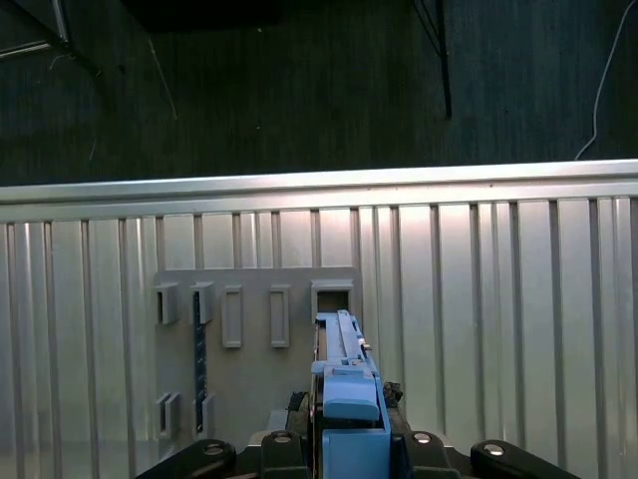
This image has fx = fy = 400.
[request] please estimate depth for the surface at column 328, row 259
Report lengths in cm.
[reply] That's 40 centimeters.
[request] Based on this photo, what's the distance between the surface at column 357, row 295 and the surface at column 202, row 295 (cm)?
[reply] ~15 centimeters
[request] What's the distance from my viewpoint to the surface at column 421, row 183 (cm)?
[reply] It's about 39 centimeters away.
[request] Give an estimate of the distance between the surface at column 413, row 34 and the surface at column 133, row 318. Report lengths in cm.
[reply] Estimated: 118 centimeters.
